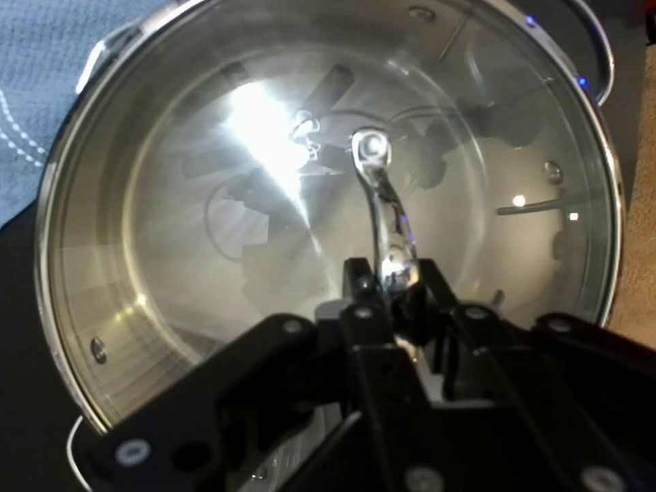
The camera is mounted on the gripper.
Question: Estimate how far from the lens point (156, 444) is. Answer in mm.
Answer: 82

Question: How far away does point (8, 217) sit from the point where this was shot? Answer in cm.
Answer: 27.9

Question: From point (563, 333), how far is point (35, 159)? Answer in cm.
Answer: 27.7

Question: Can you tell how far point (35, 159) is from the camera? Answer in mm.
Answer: 275

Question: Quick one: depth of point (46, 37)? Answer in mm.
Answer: 265

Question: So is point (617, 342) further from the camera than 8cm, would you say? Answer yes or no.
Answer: Yes

